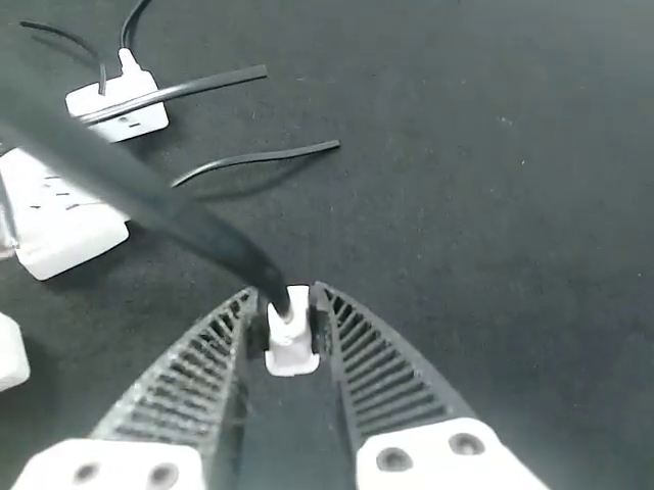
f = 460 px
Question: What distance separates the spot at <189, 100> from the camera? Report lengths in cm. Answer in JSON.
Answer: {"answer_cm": 29.7}

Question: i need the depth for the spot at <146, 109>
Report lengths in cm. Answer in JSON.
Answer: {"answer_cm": 26.8}

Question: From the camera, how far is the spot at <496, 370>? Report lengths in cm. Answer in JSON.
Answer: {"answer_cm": 22.3}

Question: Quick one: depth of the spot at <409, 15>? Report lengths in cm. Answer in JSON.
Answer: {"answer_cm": 34.7}

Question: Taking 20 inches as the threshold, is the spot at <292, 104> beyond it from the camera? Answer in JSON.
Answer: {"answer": false}

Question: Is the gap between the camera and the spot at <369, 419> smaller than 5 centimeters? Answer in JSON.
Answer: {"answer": false}

